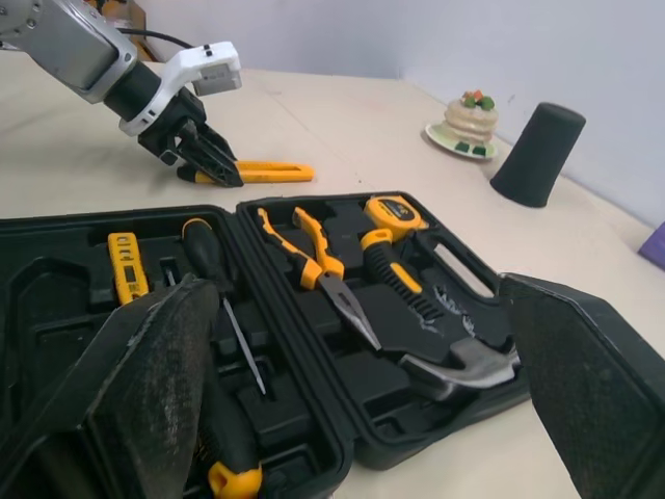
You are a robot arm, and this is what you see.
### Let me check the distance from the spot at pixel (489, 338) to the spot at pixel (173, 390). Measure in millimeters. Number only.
252

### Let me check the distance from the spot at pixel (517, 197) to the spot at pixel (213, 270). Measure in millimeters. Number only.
426

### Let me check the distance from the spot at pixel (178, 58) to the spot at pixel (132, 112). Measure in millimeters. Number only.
59

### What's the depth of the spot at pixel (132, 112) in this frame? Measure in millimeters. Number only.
334

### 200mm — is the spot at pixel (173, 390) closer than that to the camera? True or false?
True.

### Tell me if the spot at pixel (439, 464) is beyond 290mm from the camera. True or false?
False.

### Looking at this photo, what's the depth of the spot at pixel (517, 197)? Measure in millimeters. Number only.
533

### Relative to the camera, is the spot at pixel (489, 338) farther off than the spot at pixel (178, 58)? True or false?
False.

